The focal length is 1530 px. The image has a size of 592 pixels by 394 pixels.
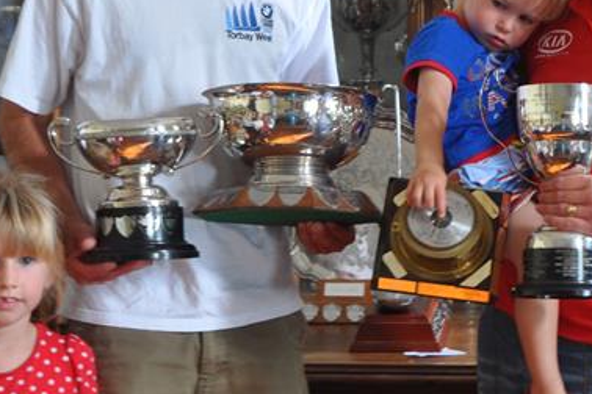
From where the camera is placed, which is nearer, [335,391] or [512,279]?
[512,279]

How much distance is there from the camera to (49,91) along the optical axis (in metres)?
1.97

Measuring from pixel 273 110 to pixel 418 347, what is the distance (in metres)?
0.80

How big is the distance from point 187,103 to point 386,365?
714 millimetres

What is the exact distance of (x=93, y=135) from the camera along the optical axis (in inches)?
73.0

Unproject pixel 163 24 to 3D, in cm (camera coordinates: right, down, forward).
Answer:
(-17, -22, 192)

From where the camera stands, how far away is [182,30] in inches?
75.8

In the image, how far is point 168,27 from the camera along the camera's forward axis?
6.30 ft

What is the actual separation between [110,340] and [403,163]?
1.48 meters

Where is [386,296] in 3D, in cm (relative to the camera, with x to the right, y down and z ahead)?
(15, 17, 262)

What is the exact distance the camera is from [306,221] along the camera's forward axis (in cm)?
194

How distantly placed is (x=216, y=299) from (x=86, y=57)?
1.15ft

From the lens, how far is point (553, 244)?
158 centimetres

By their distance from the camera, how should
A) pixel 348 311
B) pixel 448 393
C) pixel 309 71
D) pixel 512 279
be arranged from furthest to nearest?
pixel 348 311, pixel 448 393, pixel 309 71, pixel 512 279

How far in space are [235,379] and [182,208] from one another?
235 mm

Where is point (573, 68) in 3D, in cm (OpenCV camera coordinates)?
(30, -14, 166)

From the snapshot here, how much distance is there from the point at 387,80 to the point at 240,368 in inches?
62.6

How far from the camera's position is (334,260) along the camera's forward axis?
3041 mm

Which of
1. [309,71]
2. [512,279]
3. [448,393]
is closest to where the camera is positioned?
[512,279]

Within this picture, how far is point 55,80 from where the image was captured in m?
1.98

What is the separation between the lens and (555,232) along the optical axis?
158 centimetres

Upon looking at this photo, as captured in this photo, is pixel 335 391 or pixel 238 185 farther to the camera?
pixel 335 391

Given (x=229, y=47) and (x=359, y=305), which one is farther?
(x=359, y=305)
